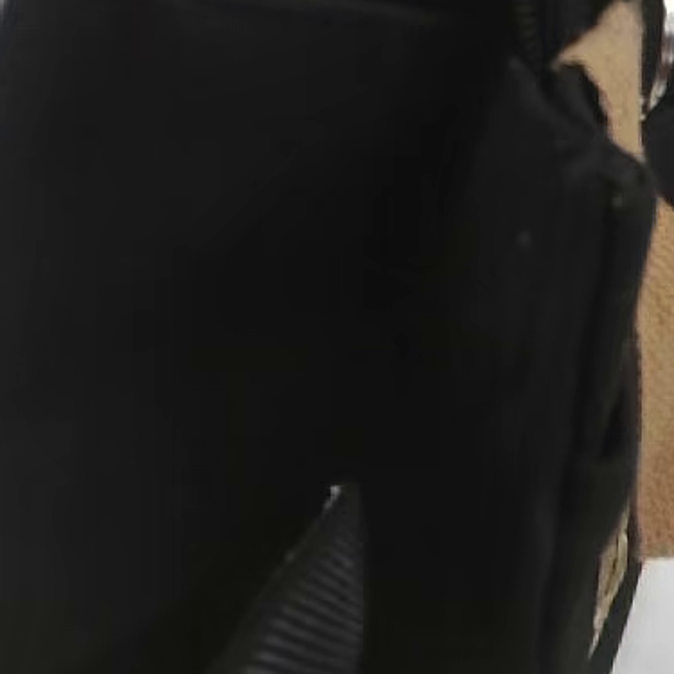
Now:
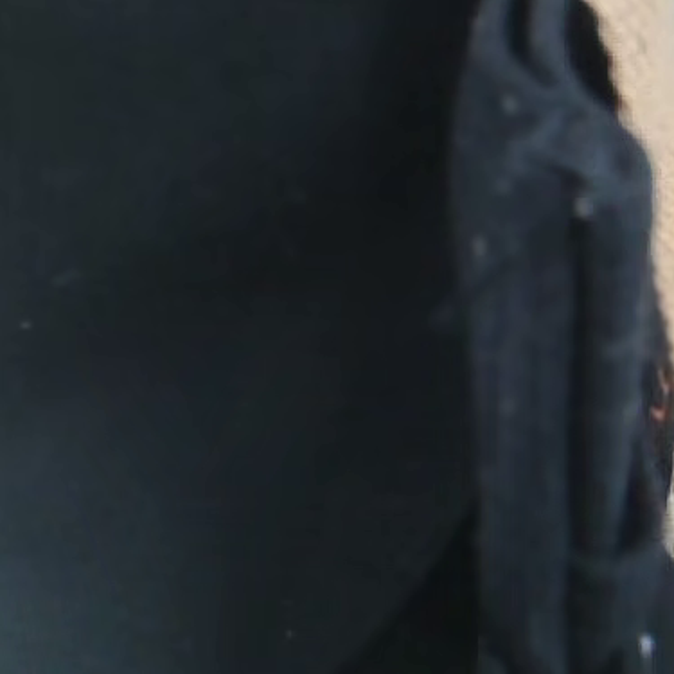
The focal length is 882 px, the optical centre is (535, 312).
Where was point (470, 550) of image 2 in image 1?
on the gripper
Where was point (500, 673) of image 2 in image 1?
on the gripper
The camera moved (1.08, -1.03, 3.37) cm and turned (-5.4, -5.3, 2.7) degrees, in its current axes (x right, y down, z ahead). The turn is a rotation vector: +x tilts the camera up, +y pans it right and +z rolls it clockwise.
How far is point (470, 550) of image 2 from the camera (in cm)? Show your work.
Match in image 1: it moves with the camera, so can't triangulate
Estimated depth ≈ 9.4 cm
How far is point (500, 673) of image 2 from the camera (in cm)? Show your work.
Match in image 1: it moves with the camera, so can't triangulate
Estimated depth ≈ 7.4 cm
